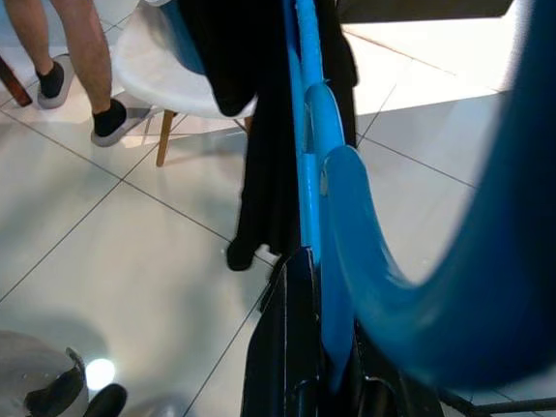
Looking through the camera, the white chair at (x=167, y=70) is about 83.3 cm away.
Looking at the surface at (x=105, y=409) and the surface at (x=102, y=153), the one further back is the surface at (x=102, y=153).
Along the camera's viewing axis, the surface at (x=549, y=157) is 3.6 cm out.
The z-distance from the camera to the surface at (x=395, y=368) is 6.2 cm.
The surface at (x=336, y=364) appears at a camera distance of 6.6 cm.
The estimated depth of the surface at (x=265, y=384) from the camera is 6.2 cm.
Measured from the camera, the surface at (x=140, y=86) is 81.7 cm away.
